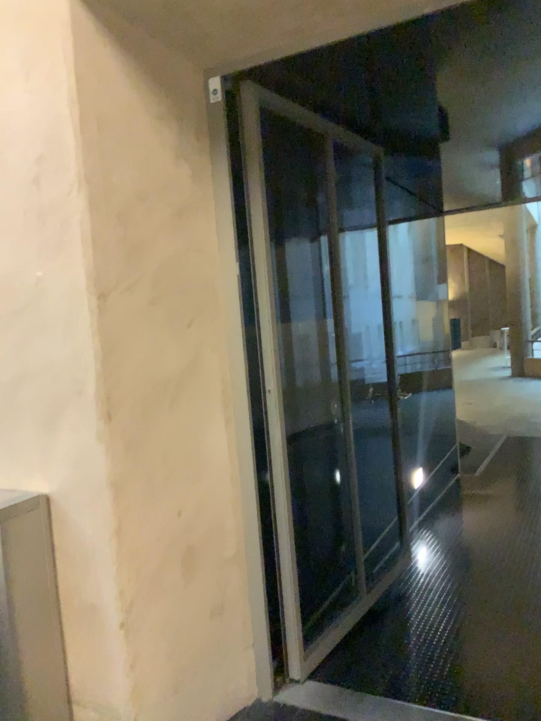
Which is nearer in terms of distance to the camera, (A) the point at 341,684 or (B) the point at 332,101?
(A) the point at 341,684

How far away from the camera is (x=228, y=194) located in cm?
238

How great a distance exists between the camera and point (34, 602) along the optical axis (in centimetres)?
206

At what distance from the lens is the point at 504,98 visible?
288 centimetres

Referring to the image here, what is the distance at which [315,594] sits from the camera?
112 inches

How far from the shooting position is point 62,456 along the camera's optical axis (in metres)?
2.07

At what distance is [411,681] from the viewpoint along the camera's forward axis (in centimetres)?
253

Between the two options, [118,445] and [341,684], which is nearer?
[118,445]

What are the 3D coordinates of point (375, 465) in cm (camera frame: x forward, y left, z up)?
(345, -61, -65)

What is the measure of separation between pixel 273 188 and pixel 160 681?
2.00 metres

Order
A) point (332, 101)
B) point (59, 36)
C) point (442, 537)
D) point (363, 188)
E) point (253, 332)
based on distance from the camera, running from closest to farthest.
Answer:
point (59, 36)
point (253, 332)
point (332, 101)
point (363, 188)
point (442, 537)

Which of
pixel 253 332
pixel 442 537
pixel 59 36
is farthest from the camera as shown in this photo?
pixel 442 537

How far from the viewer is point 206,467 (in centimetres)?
231

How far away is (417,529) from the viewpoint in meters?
3.70

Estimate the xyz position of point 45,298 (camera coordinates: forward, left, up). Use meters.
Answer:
(2.02, 0.76, 0.18)

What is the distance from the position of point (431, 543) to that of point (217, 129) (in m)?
2.69

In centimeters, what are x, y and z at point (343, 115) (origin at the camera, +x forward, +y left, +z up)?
(321, -40, 127)

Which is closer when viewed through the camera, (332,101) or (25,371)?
(25,371)

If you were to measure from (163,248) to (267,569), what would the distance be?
1393mm

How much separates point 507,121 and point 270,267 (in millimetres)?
1533

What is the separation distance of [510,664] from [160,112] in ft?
8.93

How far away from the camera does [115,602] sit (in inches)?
78.7

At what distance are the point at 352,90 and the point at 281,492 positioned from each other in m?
2.14
